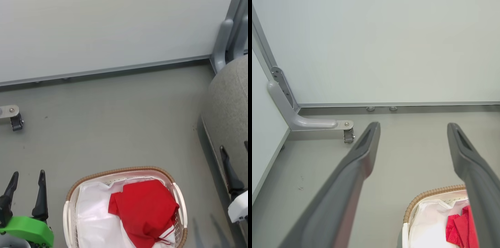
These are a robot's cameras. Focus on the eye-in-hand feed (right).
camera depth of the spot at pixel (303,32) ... 59 centimeters
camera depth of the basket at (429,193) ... 37 centimeters
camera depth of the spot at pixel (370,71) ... 67 centimeters
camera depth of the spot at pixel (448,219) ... 40 centimeters
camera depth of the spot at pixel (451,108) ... 84 centimeters
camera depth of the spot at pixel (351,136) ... 68 centimeters
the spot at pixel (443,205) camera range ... 39 centimeters
